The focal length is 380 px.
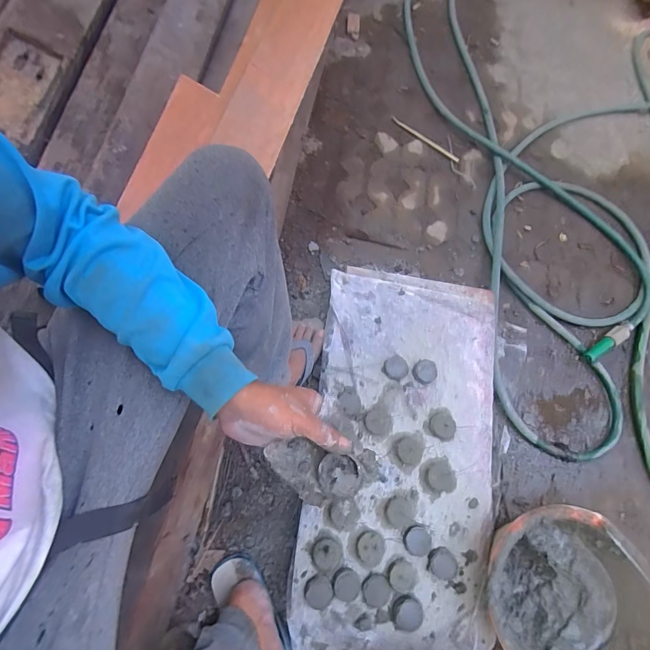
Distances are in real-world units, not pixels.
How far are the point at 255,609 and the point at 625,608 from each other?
1.843 feet

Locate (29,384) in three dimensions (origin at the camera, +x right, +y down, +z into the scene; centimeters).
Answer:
(-30.1, 6.0, 38.4)

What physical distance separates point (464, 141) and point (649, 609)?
953mm

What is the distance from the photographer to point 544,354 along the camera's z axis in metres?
0.813

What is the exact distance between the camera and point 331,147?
3.124 ft

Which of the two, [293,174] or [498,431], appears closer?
[498,431]

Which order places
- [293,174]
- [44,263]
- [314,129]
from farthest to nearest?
[314,129]
[293,174]
[44,263]

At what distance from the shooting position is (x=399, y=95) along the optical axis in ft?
3.226

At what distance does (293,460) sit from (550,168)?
95.1 centimetres

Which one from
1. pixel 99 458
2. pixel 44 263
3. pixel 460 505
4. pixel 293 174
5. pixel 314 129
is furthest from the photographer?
pixel 314 129

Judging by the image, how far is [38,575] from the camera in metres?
0.333

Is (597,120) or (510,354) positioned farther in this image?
(597,120)

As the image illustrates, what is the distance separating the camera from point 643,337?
0.804 m

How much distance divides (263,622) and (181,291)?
546 mm

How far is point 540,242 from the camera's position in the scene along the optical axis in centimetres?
89.2

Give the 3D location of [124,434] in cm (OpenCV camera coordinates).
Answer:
(-20.3, 11.1, 38.3)

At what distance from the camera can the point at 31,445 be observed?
0.306 meters

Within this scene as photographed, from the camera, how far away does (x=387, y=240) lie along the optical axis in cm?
87.1

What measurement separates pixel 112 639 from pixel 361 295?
23.84 inches

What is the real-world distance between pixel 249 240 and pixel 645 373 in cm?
89.9

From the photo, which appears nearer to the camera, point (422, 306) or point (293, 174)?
point (422, 306)

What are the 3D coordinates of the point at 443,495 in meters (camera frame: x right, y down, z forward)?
(0.208, 0.298, 0.658)

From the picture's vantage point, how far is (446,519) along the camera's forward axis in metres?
0.647
